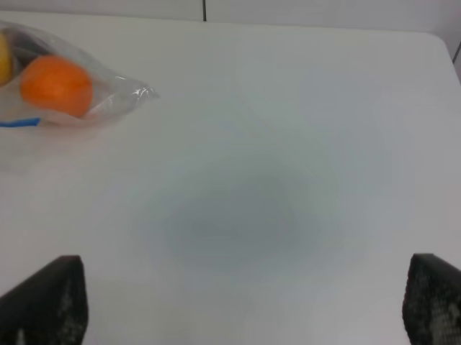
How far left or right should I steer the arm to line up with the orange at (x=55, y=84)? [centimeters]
left by 18.7 cm
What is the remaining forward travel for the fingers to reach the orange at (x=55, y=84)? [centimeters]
about 36.7 cm
